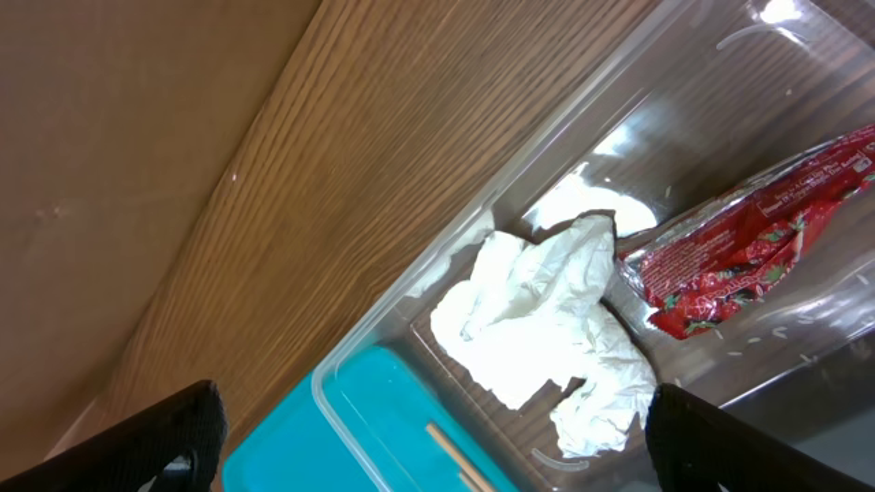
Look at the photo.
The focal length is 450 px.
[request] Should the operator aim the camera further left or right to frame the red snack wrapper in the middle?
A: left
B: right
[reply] B: right
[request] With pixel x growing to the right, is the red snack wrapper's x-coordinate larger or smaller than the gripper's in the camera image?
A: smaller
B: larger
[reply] B: larger
